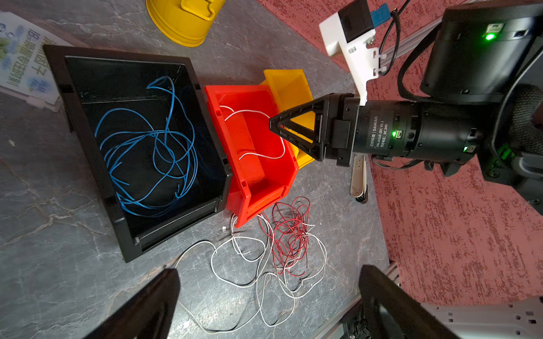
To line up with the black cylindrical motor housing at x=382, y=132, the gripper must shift right.
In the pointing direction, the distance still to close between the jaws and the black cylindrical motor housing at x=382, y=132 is 0.127m.
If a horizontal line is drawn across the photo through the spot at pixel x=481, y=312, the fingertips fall above it.
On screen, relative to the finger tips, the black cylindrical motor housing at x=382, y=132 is higher.
